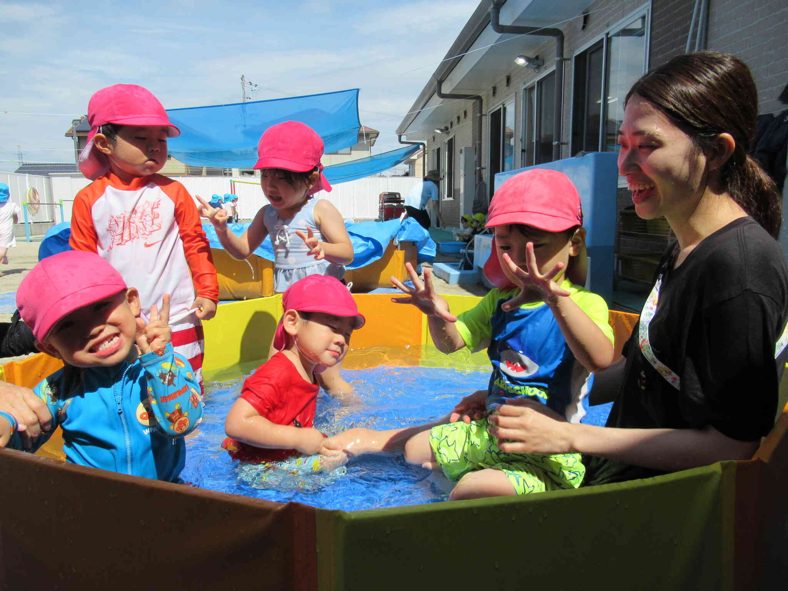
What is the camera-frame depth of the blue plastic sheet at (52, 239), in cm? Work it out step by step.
Edges: (69, 222), (38, 260)
Physical size across the line of sight ≈ 41.7 cm
Size in the image = √((69 - 38)² + (260 - 222)²) = 49 px
Focal length ≈ 570 px
Distance from the camera = focal length · physical size / size in the image = 570 · 41.7 / 49 = 485.1 cm
